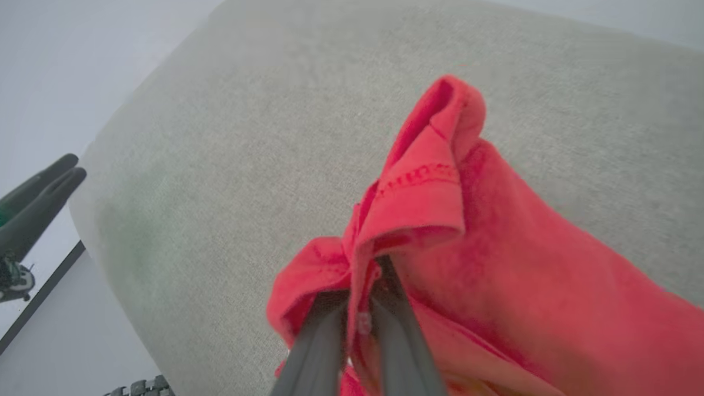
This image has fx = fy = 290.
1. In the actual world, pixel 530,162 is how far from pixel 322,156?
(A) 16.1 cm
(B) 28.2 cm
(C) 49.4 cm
A
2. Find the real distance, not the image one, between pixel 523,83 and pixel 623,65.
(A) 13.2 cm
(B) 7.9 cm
B
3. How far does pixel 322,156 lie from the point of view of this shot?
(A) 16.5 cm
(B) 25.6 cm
B
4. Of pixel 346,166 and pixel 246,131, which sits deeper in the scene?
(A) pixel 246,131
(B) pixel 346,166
A
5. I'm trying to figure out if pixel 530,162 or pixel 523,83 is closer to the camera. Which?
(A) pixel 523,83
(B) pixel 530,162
B
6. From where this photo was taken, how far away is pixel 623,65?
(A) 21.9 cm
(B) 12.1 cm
A
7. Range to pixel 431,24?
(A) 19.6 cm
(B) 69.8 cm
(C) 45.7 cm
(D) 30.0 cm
D
